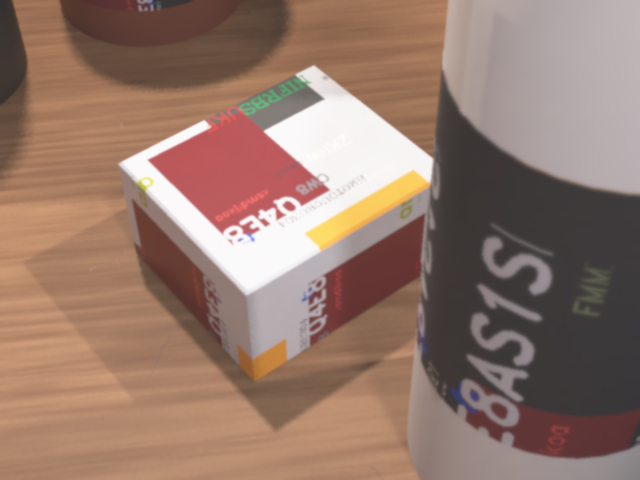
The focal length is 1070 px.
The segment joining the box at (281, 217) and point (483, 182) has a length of 9.8 centimetres.
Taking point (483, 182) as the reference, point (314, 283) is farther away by 9.1 centimetres.
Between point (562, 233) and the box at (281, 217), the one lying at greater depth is the box at (281, 217).
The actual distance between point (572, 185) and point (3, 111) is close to 23.7 centimetres.
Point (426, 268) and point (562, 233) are 4.8 centimetres apart.
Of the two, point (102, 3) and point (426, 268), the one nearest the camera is point (426, 268).
